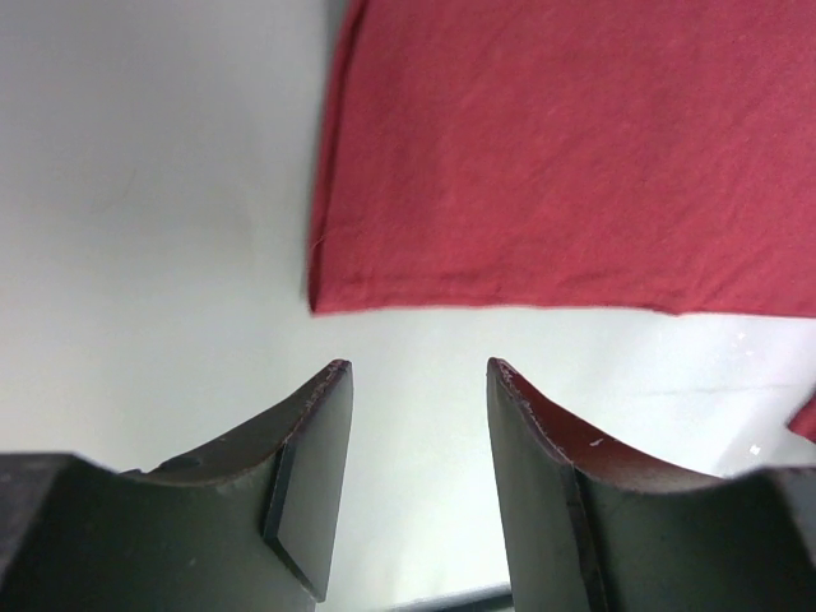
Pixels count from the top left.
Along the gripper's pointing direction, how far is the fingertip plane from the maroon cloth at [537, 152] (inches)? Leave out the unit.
3.1

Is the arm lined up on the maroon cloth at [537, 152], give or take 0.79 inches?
No.

